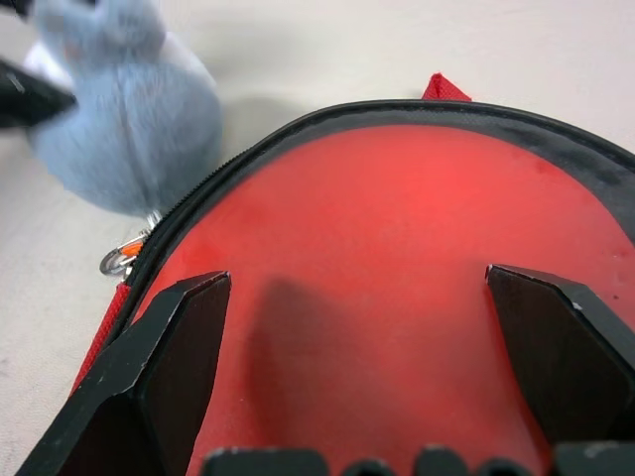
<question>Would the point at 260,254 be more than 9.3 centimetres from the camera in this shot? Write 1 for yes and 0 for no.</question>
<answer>1</answer>
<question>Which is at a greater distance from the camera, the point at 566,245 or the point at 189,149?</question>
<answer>As for the point at 566,245 and the point at 189,149, the farther away is the point at 189,149.</answer>
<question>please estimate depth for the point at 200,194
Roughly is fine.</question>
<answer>Seen from the camera, the point at 200,194 lies at a depth of 13 centimetres.</answer>
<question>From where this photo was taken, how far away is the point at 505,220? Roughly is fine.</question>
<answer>The photo places the point at 505,220 at a depth of 12 centimetres.</answer>
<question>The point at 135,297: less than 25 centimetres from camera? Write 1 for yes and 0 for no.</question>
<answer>1</answer>
